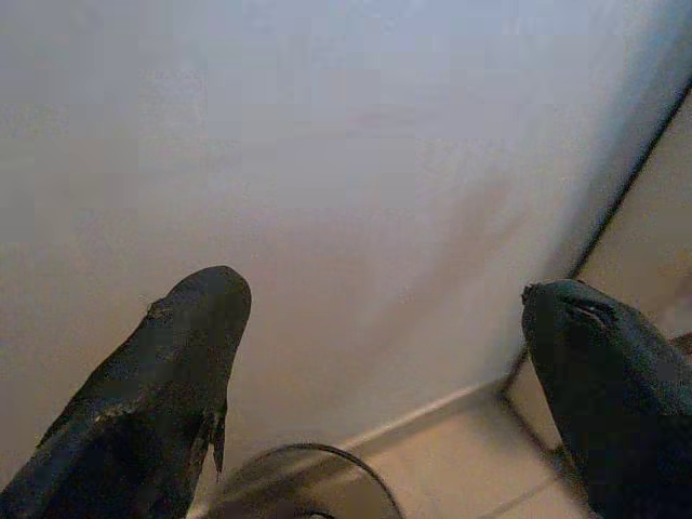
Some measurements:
which nearer point (x=369, y=81) or point (x=626, y=446)	Point (x=626, y=446)
distance from camera to point (x=450, y=98)	0.348 m
point (x=163, y=493) vs point (x=317, y=94) nearer camera	Point (x=163, y=493)
distance from camera to point (x=381, y=452)	0.834 m
direct distance point (x=369, y=81)–point (x=611, y=338)	0.273 m
depth reading for point (x=611, y=338)	0.070 m
point (x=626, y=446) distance from point (x=317, y=94)	0.276 m
